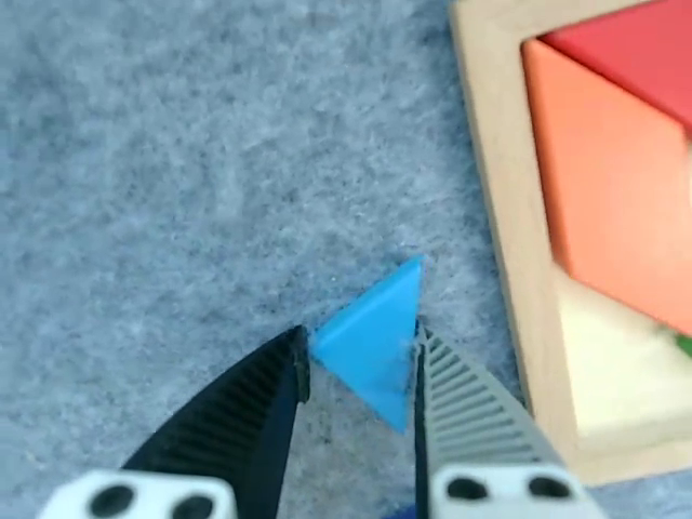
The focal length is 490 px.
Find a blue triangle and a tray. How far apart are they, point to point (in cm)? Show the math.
Blue triangle: at (372, 335), depth ≈ 11.0 cm
Tray: at (486, 163), depth ≈ 9.4 cm
Gap across the image ≈ 4.1 cm
Depth gap = 11.0 - 9.4 = 1.6 cm
Straight-line distance = sqrt(gap across the image^2 + depth gap^2) = sqrt(4.1^2 + 1.6^2) = 4.4 cm
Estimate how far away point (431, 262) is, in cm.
10.9
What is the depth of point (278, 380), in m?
0.103
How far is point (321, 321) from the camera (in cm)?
11.5
